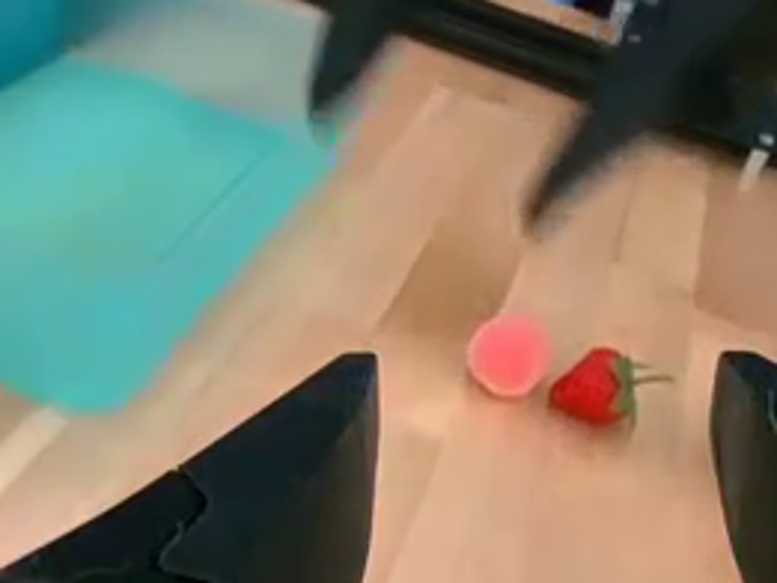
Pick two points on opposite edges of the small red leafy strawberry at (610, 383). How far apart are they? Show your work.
Real size ≈ 3.3 cm
Opposite edges: (590, 423), (625, 354)
Size in the image = sqrt((625 - 590)^2 + (423 - 354)^2) = 77 px
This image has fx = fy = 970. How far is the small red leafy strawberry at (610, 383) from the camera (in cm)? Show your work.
Distance from the camera = focal length * real size / size in the image = 970 * 3.3 / 77 = 41.6 cm
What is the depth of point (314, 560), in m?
0.077
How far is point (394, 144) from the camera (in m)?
0.559
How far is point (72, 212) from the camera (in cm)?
43.6
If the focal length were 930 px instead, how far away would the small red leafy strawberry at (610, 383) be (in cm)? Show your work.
Distance from the camera = focal length * real size / size in the image = 930 * 3.3 / 77 = 39.9 cm
